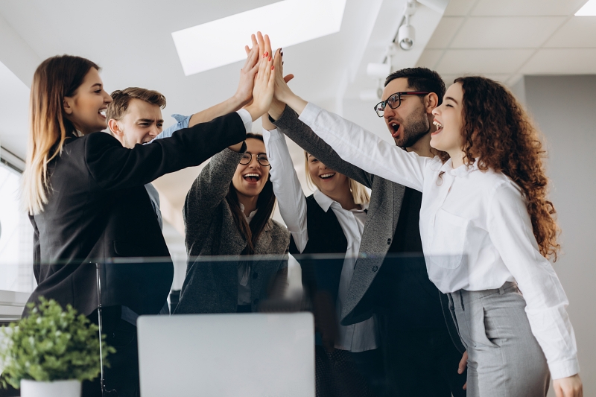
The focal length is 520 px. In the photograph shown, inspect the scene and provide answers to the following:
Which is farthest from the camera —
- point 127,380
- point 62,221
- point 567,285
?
point 567,285

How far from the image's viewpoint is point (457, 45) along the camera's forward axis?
3.77 m

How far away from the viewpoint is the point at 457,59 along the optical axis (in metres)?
3.97

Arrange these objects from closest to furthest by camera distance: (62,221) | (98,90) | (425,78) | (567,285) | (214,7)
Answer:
(62,221), (98,90), (425,78), (214,7), (567,285)

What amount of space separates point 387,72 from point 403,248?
261 cm

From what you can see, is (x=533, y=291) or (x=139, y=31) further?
(x=139, y=31)

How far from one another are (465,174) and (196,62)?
9.91ft

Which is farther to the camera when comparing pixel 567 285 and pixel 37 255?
pixel 567 285

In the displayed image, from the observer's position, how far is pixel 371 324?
1.02 meters

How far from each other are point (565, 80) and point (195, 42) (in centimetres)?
285

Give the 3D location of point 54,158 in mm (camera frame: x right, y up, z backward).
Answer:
(-563, 93, -1203)

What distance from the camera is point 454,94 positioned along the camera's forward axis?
1356 millimetres

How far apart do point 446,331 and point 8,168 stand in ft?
14.2

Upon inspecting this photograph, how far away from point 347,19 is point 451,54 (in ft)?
2.74

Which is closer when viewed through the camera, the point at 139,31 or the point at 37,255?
the point at 37,255

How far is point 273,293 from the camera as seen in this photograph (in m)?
0.98

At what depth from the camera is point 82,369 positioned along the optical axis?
36.4 inches

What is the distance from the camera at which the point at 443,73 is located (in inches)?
165

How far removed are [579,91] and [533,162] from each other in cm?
336

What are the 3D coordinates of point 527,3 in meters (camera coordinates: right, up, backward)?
(1.41, 1.20, -3.21)

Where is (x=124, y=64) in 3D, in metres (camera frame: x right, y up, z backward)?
(-1.19, 0.92, -3.57)

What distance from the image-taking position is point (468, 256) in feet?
3.57

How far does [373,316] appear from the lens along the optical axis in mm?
1026
